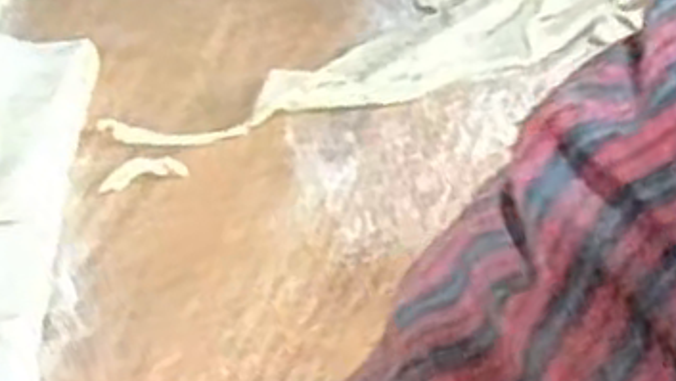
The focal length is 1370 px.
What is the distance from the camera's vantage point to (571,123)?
343 mm

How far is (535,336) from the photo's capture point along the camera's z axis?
32.9 centimetres

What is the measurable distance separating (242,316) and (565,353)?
11.30 inches

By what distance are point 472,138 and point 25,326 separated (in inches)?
8.98

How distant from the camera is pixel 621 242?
338 millimetres

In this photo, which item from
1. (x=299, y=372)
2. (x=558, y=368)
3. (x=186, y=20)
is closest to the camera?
(x=558, y=368)

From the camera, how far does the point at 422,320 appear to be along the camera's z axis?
1.154 feet

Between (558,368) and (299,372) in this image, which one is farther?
(299,372)

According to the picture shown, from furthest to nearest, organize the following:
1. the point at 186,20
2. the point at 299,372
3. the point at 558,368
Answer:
1. the point at 186,20
2. the point at 299,372
3. the point at 558,368

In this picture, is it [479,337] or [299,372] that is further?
[299,372]

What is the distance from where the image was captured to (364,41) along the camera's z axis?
74.4 centimetres

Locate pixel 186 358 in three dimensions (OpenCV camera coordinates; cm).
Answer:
(-6.4, 7.1, 57.8)

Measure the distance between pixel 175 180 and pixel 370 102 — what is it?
0.107 metres

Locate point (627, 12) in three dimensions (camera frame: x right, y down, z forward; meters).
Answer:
(0.149, -0.092, 0.706)

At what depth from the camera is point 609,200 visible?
34.4 centimetres

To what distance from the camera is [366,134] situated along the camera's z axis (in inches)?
26.81

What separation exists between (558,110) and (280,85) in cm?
38.0

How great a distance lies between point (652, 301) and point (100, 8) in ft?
1.672

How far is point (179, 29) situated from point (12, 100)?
0.108m

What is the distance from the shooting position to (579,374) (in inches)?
12.81

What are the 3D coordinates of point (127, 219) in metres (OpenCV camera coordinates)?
(-0.100, 0.014, 0.659)

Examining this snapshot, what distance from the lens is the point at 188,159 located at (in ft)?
2.253
